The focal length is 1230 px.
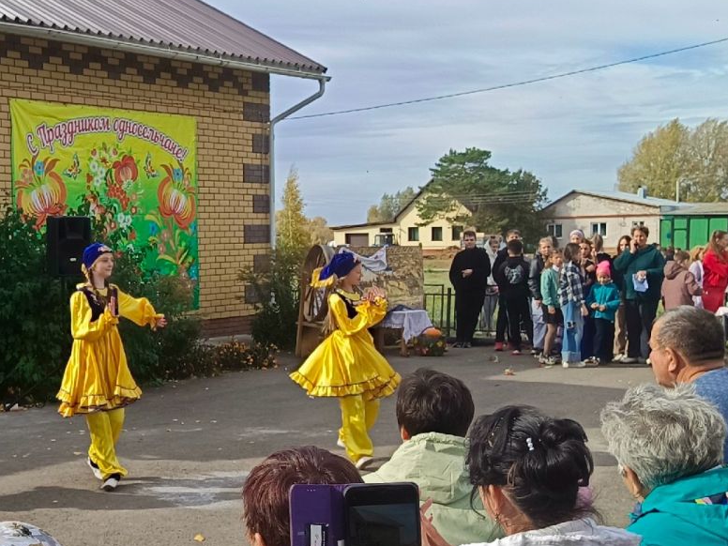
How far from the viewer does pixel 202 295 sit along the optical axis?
58.2 ft

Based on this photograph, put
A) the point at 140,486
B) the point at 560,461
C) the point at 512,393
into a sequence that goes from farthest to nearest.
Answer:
the point at 512,393 → the point at 140,486 → the point at 560,461

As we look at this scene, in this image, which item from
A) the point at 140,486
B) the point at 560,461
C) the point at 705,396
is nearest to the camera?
the point at 560,461

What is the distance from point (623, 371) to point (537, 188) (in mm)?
64565

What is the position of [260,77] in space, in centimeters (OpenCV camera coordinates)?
(-162, -302, 1922)

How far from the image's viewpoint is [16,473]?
364 inches

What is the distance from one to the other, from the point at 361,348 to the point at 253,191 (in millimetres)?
9774

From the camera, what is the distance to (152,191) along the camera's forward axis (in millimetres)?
16719

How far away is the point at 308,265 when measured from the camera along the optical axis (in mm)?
18099

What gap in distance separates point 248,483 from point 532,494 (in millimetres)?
711

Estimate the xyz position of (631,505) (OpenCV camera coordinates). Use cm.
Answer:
(174, 154, 847)

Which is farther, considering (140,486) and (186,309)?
(186,309)

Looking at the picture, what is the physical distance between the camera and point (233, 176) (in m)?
18.5

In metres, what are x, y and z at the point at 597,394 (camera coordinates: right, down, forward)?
(2.60, 1.40, 14.59)

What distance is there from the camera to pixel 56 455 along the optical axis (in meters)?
10.0

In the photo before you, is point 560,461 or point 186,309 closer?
point 560,461

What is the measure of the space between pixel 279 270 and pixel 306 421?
6.68 metres

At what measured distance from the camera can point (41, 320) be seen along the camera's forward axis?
42.7ft

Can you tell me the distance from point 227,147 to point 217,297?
2270 millimetres

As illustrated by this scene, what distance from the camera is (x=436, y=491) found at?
14.5ft

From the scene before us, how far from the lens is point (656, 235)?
50.7 metres

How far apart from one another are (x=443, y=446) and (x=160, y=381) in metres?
10.8

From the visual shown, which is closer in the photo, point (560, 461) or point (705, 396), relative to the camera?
point (560, 461)
